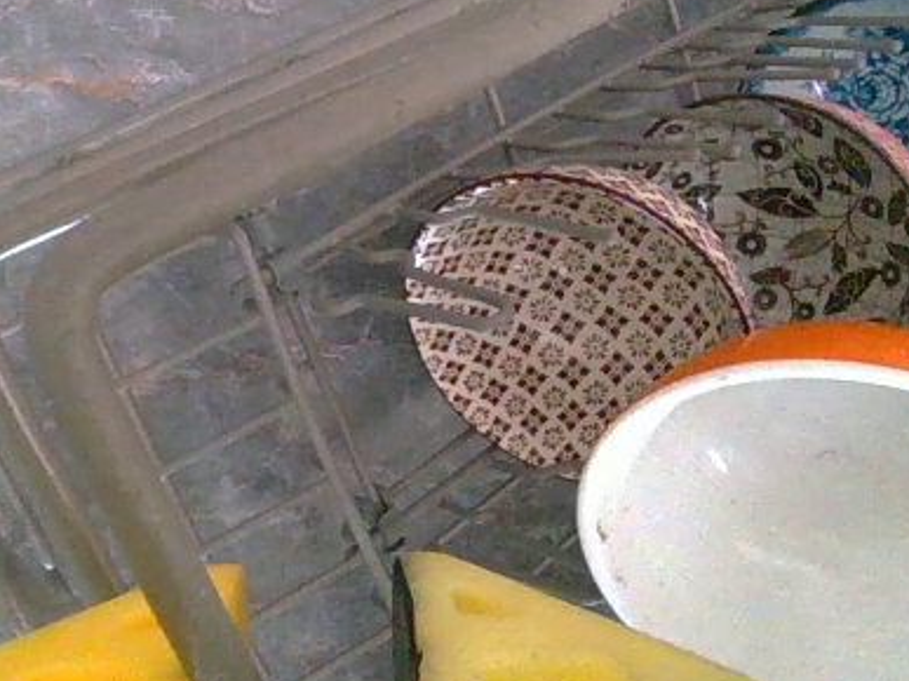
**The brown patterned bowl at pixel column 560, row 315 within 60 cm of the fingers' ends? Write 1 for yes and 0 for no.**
1

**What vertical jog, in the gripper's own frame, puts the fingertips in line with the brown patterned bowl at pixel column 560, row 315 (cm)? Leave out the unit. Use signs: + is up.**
-8.2

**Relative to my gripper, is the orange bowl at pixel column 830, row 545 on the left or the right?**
right

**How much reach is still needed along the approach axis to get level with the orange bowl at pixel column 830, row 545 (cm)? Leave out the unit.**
10.8

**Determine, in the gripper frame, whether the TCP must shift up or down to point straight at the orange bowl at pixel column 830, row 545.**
down

